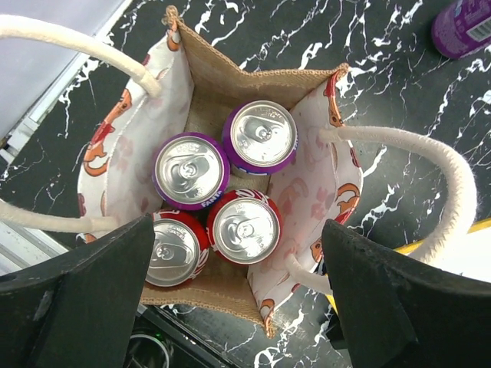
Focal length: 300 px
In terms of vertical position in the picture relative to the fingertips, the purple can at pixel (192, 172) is further up.
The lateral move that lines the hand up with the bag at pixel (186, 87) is 50 mm left.
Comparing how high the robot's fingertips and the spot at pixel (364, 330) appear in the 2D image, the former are higher.
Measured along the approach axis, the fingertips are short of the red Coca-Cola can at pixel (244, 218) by 52 mm.
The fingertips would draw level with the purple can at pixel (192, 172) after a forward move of 78 mm.
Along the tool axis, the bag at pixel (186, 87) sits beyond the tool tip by 171 mm.
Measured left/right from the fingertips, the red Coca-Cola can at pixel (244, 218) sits 5 mm right.
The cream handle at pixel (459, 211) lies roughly 92 mm from the fingertips.
